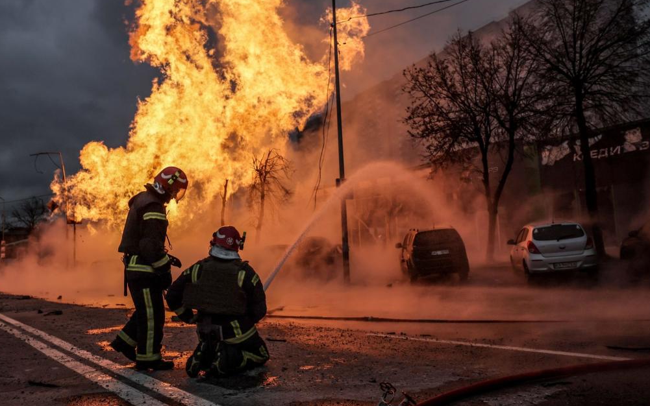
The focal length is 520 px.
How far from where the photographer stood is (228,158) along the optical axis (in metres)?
29.9

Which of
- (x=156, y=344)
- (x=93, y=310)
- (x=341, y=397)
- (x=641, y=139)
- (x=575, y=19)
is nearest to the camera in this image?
(x=341, y=397)

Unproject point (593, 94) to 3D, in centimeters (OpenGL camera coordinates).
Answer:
(973, 396, -1911)

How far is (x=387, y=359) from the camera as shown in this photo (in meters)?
5.62

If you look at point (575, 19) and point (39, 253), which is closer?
point (575, 19)

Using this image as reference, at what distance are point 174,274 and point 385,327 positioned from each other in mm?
15832

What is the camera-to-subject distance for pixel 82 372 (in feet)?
17.0

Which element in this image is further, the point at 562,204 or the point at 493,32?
the point at 493,32

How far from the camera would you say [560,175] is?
1066 inches

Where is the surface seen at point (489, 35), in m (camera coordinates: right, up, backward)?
(15.73, 16.07, -49.72)

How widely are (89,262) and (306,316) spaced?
3407 centimetres

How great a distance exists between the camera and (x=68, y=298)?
1824 centimetres

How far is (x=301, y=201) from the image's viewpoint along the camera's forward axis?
35.6 metres

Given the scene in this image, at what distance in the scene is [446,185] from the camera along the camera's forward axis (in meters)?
32.7

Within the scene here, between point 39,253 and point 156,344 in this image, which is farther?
point 39,253

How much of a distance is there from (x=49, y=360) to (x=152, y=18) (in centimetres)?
1865

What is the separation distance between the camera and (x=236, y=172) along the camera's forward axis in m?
32.4

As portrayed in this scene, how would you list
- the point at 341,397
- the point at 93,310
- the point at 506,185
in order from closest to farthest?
the point at 341,397 < the point at 93,310 < the point at 506,185

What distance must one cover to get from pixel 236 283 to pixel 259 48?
19.0 metres

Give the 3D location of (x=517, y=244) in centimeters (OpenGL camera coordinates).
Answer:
(552, -118, -1514)

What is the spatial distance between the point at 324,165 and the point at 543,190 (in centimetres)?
1708

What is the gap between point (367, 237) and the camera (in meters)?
36.8

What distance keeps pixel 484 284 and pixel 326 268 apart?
5324 millimetres
